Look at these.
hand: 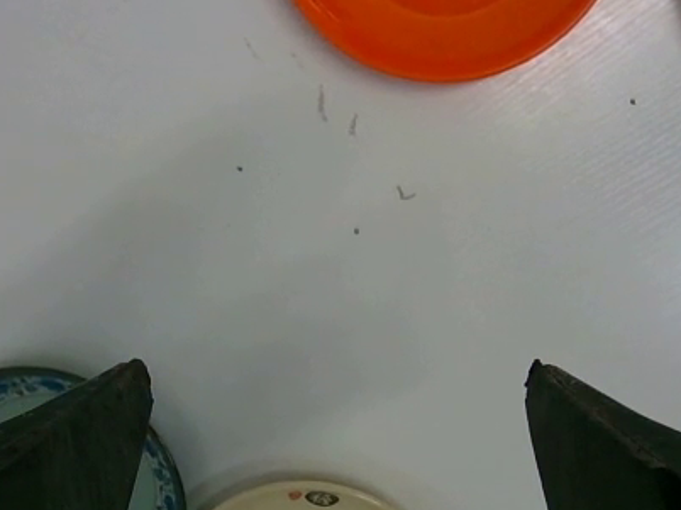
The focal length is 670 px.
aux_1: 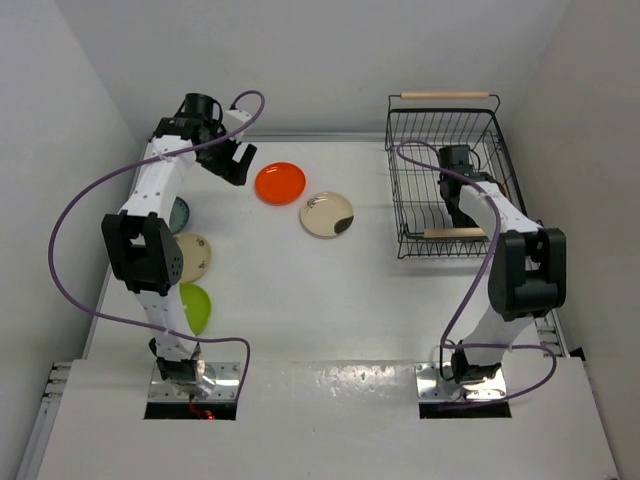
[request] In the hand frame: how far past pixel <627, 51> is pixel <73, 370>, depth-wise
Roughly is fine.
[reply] Approximately 6 centimetres
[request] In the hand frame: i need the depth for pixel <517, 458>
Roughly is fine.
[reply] Approximately 34 centimetres
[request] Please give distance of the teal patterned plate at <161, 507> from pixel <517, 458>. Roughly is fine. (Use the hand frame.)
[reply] Approximately 19 centimetres
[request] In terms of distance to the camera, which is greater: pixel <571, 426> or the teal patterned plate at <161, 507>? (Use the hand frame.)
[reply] The teal patterned plate at <161, 507>
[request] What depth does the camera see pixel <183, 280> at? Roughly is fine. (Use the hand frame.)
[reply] Approximately 34 centimetres
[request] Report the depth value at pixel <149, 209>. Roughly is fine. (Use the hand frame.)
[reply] Approximately 33 centimetres
